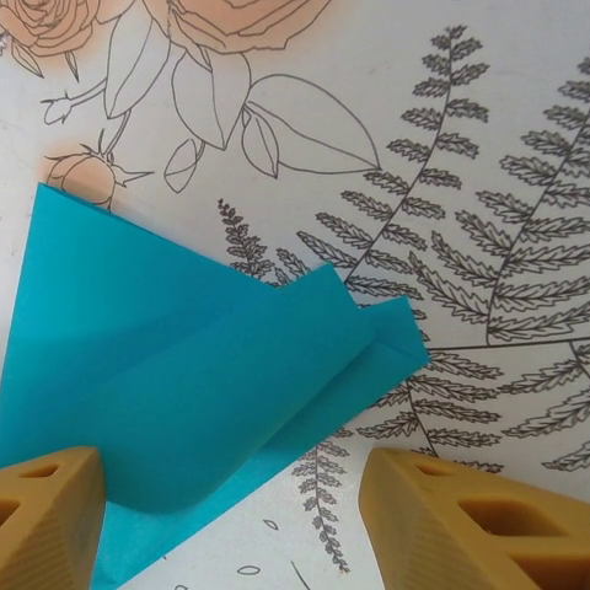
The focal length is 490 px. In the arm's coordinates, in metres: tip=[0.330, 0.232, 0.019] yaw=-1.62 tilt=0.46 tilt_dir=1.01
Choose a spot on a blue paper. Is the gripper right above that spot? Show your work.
Blue paper: at (203, 375)
Spot straight below the gripper: (239, 470)
Error right in the image ≈ -0.006 m
Error up in the image ≈ 0.020 m
Image right, in the arm's axes = (cos(yaw), sin(yaw)) = (cos(-1.62), sin(-1.62)) = (-0.049, -0.999)
Image up, in the arm's axes = (-sin(yaw), cos(yaw)) = (0.999, -0.049)
Move = error right × image right + error up × image up = -0.006 × (-0.049, -0.999) + 0.020 × (0.999, -0.049) = (0.020, 0.005) m
Target = tip + move = (0.330, 0.232) + (0.020, 0.005) = (0.350, 0.237) m
Length of the move = √(0.020² + 0.005²) = 0.021 m
Lined up (within 0.02 m)? 0.021 ≥ 0.02, so no
